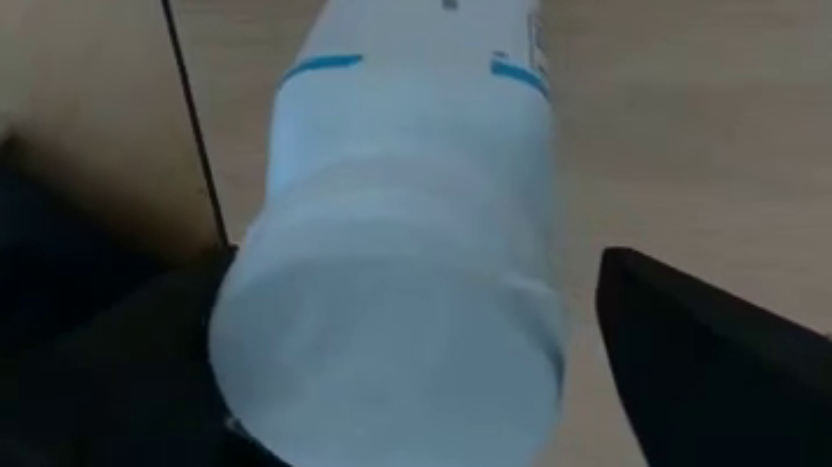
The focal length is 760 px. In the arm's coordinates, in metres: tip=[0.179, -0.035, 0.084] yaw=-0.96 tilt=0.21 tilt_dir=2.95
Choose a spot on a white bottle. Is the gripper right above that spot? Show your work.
White bottle: at (400, 277)
Spot straight below the gripper: (427, 286)
Gap right in the picture ≈ -0.001 m
Gap up in the picture ≈ 0.021 m
Picture right, in the arm's axes = (cos(yaw), sin(yaw)) = (cos(-0.96), sin(-0.96)) = (0.574, -0.819)
Picture up, in the arm's axes = (-sin(yaw), cos(yaw)) = (0.819, 0.574)
Move = gap right × picture right + gap up × picture up = -0.001 × (0.574, -0.819) + 0.021 × (0.819, 0.574) = (0.017, 0.013) m
New position = tip + move = (0.179, -0.035) + (0.017, 0.013) = (0.196, -0.022) m
Distance to move = √(0.017² + 0.013²) = 0.021 m
Lined up (within 0.02 m)? 0.021 ≥ 0.02, so no
